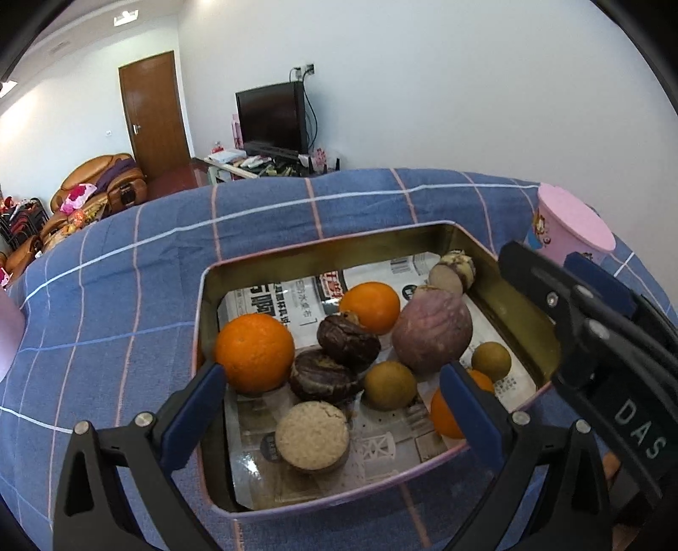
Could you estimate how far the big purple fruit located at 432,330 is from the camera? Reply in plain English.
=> Looks like 0.123 m.
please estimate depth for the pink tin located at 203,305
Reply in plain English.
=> It's roughly 0.142 m from the lens.
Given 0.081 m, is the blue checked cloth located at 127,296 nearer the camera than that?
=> no
